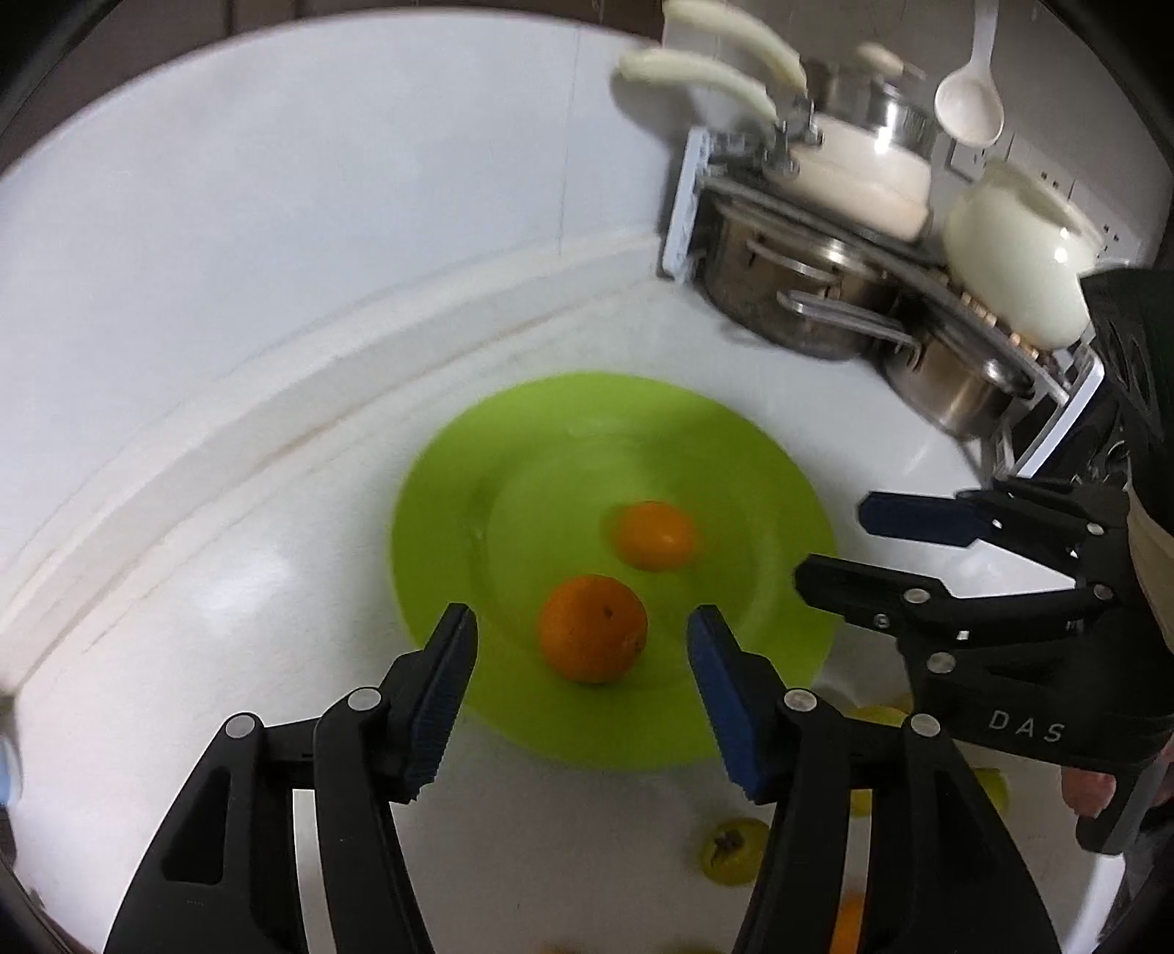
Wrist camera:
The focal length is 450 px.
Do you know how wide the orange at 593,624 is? 4.0 cm.
